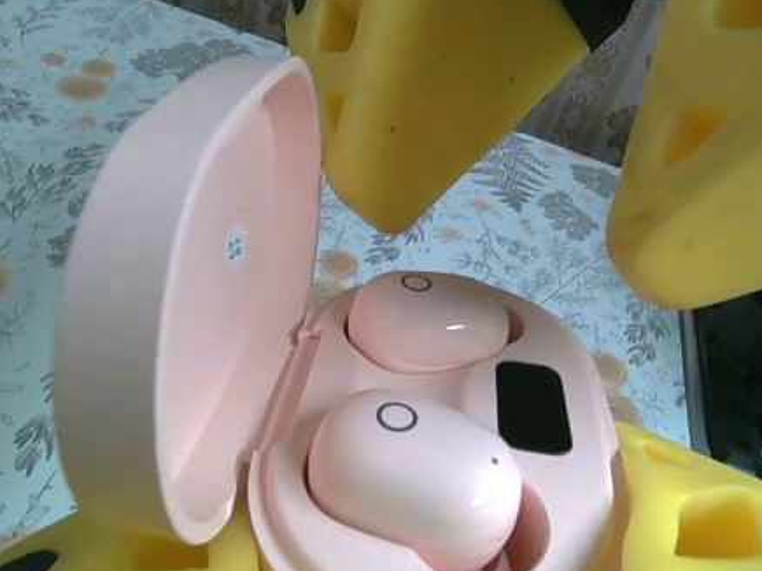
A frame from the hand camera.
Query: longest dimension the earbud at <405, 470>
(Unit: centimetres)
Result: 2.0 centimetres
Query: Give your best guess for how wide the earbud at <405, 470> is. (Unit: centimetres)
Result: 1.4 centimetres
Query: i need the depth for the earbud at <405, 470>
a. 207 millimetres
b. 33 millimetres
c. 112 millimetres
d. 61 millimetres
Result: d
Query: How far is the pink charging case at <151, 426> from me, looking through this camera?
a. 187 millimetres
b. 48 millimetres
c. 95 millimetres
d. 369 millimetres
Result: b
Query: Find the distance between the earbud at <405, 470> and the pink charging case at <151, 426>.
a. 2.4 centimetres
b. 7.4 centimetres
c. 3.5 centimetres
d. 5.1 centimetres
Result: a
